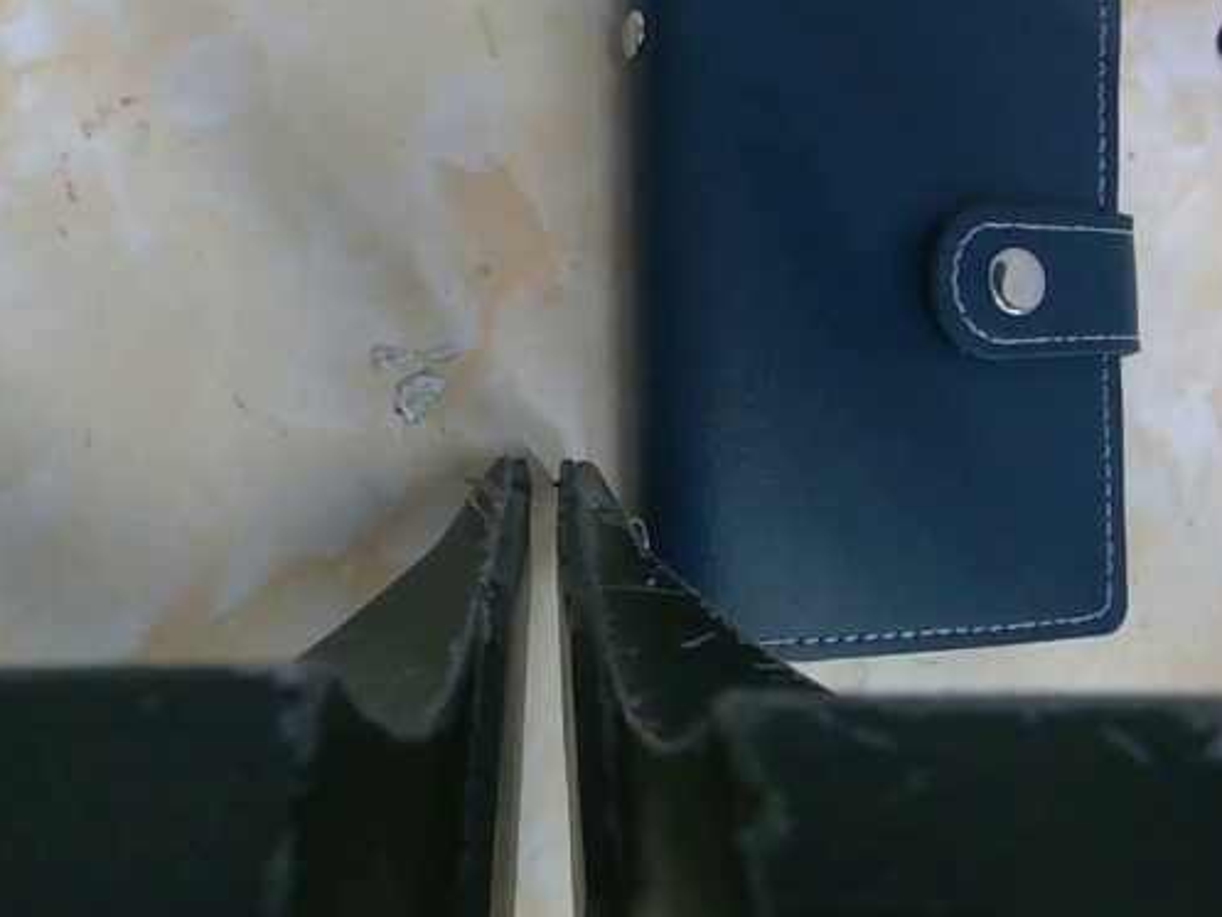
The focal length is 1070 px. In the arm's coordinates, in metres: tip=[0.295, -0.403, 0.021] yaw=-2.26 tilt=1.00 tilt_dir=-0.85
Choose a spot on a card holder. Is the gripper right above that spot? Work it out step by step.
Card holder: pixel (874, 251)
Spot straight below the gripper: (531, 486)
Offset right in the image ≈ 0.045 m
Offset up in the image ≈ 0.033 m
Image right, in the arm's axes = (cos(yaw), sin(yaw)) = (cos(-2.26), sin(-2.26)) = (-0.636, -0.772)
Image up, in the arm's axes = (-sin(yaw), cos(yaw)) = (0.772, -0.636)
Move = offset right × image right + offset up × image up = 0.045 × (-0.636, -0.772) + 0.033 × (0.772, -0.636) = (-0.003, -0.056) m
Goal = tip + move = (0.295, -0.403) + (-0.003, -0.056) = (0.292, -0.459) m
Length of the move = √((-0.003)² + (-0.056)²) = 0.056 m
Lined up (within 0.02 m)? 0.056 ≥ 0.02, so no
